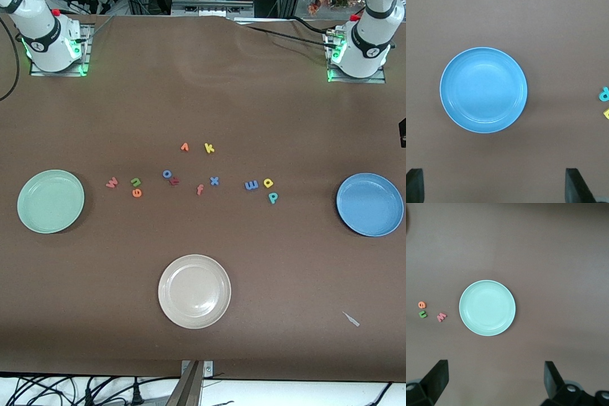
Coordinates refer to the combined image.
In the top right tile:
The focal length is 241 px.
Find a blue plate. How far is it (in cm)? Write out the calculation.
Pixel: (484, 90)
Edge pixels: (439, 90), (528, 90)
Apparent size = 528 − 439 = 89 px
Physical size ≈ 19.9 cm
Distance = focal length × physical size / apparent size = 241 × 19.9 / 89 = 53.9 cm
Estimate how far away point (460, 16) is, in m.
0.543
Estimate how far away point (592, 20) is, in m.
0.541
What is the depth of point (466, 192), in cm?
60.4
